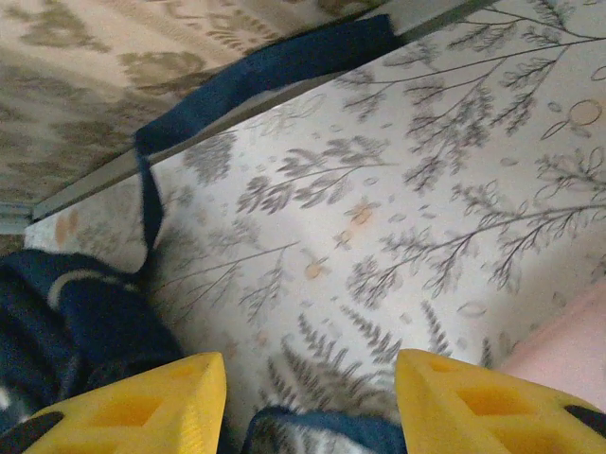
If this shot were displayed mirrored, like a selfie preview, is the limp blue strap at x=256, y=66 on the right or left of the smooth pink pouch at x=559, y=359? right
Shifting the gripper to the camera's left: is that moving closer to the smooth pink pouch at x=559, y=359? no
